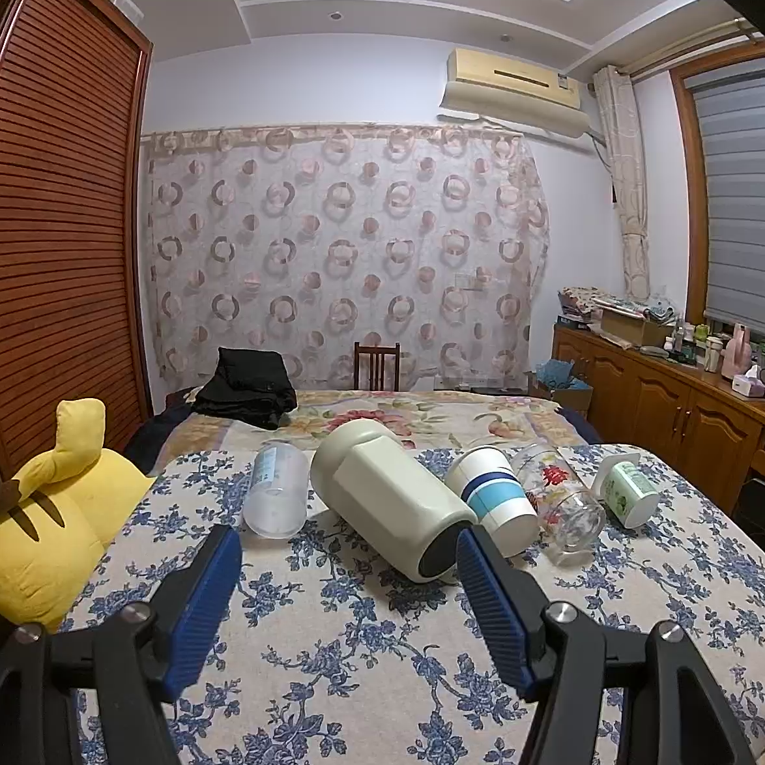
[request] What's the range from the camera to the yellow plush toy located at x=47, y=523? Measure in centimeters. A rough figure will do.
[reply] About 46 cm from the camera.
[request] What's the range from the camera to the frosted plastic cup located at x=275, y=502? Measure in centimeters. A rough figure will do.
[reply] About 32 cm from the camera.
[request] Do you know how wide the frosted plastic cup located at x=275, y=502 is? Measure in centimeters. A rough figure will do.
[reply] About 5 cm.
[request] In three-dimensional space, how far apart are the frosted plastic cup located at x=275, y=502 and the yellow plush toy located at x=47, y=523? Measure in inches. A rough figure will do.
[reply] About 17 in apart.
